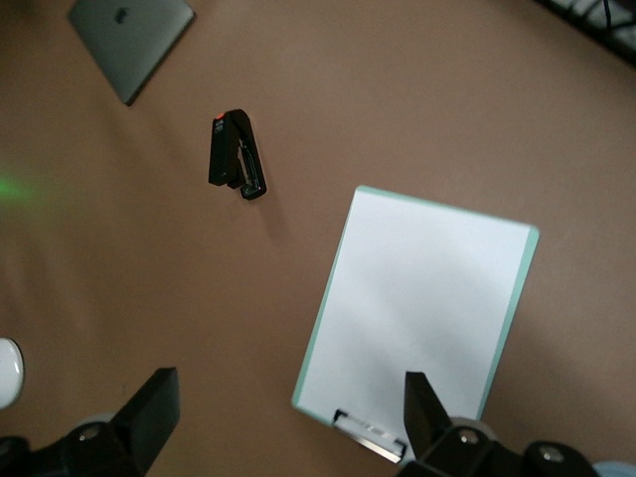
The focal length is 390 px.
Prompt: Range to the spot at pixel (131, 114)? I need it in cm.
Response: Approx. 71.1 centimeters

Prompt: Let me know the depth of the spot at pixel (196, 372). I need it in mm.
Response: Approx. 594 millimeters

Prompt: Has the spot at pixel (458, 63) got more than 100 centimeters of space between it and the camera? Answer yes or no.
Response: No

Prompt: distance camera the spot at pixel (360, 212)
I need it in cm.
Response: Approx. 50.5 centimeters

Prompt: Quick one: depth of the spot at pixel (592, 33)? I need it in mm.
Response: Approx. 416 millimeters

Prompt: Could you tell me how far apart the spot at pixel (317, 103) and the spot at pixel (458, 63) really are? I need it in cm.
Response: Approx. 19.2 centimeters

